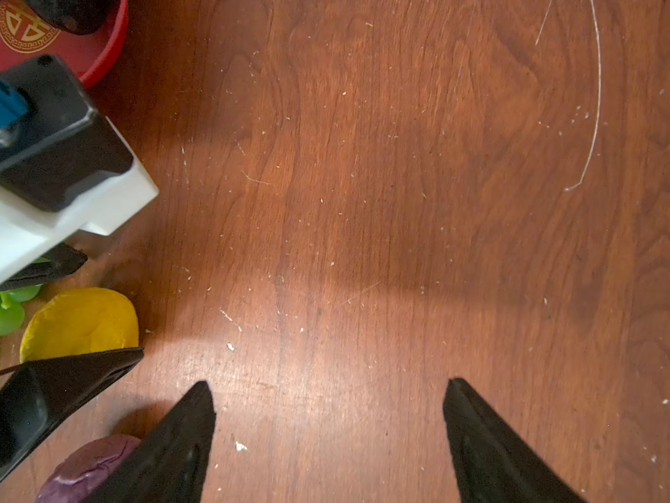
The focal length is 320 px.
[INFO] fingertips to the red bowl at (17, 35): left: 22.5 cm, up: 9.5 cm, forward: 20.3 cm
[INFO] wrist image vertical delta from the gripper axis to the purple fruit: down: 9.8 cm
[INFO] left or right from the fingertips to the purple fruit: left
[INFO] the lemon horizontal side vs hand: left
